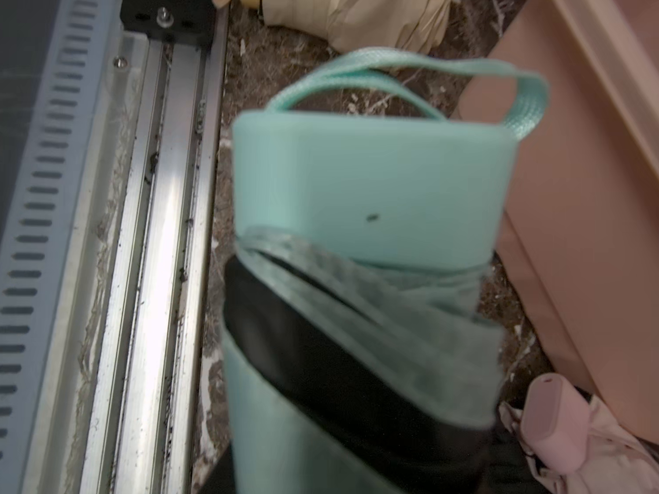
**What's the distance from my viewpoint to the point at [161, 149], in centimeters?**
22.8cm

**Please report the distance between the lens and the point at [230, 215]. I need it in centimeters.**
22.6cm

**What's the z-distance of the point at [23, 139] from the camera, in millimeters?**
206mm

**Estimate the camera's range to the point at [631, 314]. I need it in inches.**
6.7in

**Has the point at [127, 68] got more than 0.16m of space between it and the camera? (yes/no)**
yes

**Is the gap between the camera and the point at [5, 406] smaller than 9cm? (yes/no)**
no

